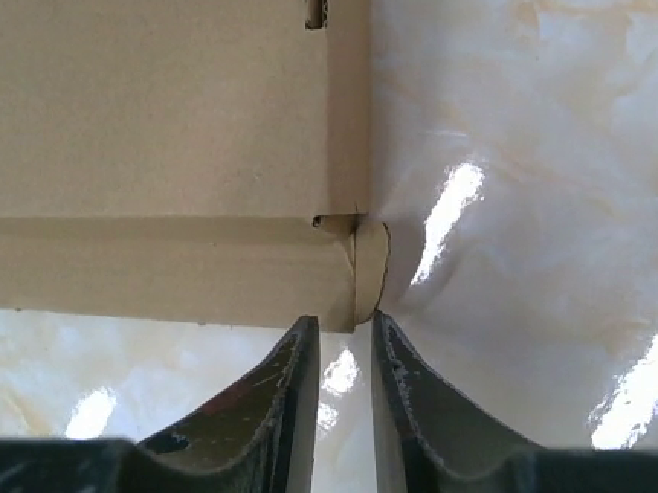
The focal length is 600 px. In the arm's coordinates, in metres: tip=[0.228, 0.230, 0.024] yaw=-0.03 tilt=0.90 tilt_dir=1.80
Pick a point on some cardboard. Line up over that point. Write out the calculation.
Cardboard: at (124, 63)
Where the gripper would land: (354, 324)
Error right in the image ≈ -0.048 m
Error up in the image ≈ 0.064 m
Image right, in the arm's axes = (cos(yaw), sin(yaw)) = (cos(-0.03), sin(-0.03)) = (1.000, -0.030)
Image up, in the arm's axes = (-sin(yaw), cos(yaw)) = (0.030, 1.000)
Move = error right × image right + error up × image up = -0.048 × (1.000, -0.030) + 0.064 × (0.030, 1.000) = (-0.046, 0.065) m
New position = tip + move = (0.228, 0.230) + (-0.046, 0.065) = (0.182, 0.295) m
Distance to move = √((-0.046)² + 0.065²) = 0.080 m
Lined up before moving (within 0.02 m)? 0.080 ≥ 0.02, so no
